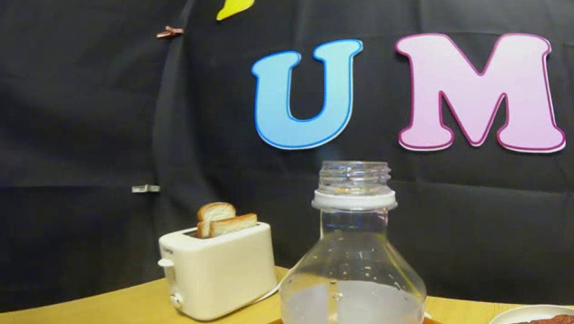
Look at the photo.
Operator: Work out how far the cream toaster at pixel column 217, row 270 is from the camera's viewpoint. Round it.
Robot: Around 18 in.
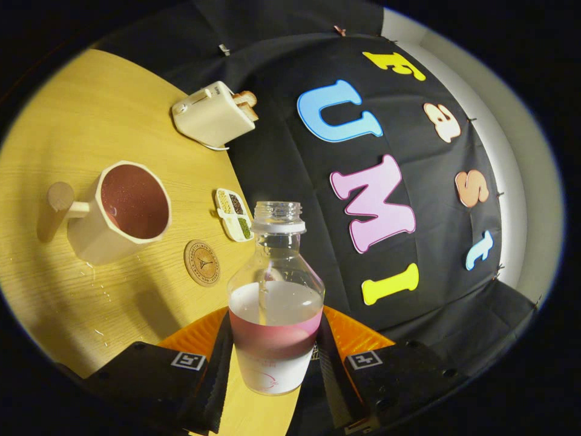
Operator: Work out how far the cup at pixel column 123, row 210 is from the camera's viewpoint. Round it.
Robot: Around 6 in.
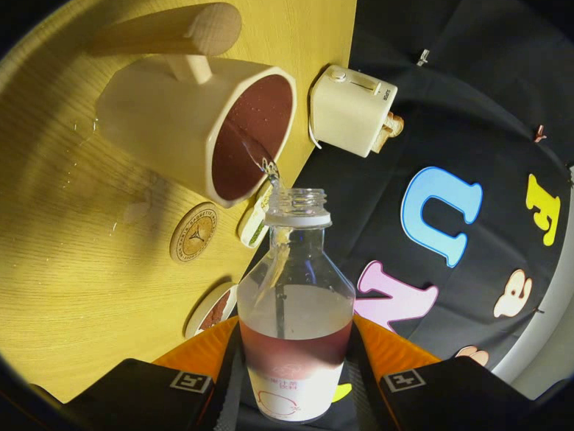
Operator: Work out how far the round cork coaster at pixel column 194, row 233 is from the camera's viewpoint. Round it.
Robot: Around 11 in.
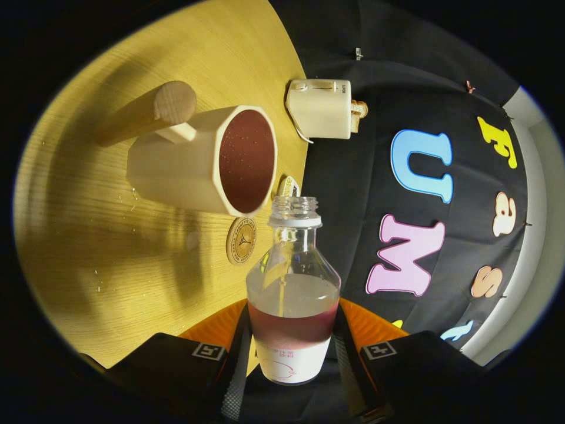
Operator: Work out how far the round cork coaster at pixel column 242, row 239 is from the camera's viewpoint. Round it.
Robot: Around 11 in.
